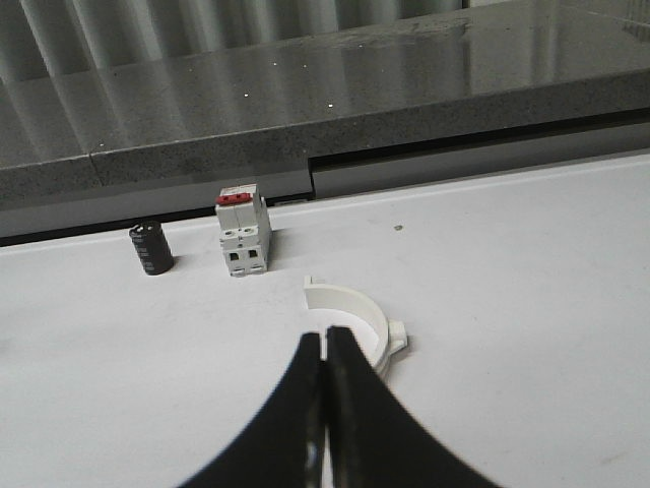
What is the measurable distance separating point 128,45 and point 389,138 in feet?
2.542

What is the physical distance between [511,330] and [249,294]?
0.710ft

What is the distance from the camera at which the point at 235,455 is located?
0.068 m

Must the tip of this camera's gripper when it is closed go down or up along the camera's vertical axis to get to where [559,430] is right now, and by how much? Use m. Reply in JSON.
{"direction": "down", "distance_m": 0.079}

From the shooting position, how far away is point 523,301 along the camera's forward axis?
378 mm

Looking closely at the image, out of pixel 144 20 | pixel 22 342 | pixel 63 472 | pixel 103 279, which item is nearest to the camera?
pixel 63 472

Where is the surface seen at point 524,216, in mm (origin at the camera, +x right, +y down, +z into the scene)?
(194, -15, 481)

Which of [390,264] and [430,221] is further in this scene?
[430,221]

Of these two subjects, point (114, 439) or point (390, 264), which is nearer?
point (114, 439)

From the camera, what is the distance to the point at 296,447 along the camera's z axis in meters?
0.070

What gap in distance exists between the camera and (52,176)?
1.823 ft

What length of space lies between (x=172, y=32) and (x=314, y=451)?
3.633 ft

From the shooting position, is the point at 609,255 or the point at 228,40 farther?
the point at 228,40

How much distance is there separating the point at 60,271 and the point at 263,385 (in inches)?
11.89

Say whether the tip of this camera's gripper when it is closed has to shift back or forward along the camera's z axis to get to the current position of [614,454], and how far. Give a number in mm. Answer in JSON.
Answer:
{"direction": "forward", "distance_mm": 148}

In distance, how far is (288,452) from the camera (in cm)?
6.8

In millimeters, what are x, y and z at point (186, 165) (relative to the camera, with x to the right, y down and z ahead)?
(-148, -73, 549)

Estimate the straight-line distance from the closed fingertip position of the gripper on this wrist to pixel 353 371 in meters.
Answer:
0.025

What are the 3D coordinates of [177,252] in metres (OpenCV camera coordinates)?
(-0.151, 0.021, 0.524)

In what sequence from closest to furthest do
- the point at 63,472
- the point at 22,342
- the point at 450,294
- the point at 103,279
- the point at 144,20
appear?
1. the point at 63,472
2. the point at 450,294
3. the point at 22,342
4. the point at 103,279
5. the point at 144,20

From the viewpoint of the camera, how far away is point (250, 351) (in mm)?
378

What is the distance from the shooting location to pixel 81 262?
1.758 feet

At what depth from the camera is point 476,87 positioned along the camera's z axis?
535 millimetres

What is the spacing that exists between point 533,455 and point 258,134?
387 millimetres

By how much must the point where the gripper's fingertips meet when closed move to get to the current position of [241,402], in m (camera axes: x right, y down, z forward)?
(-0.057, 0.082, 0.221)

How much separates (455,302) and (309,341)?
0.992ft

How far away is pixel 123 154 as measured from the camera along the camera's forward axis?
0.541m
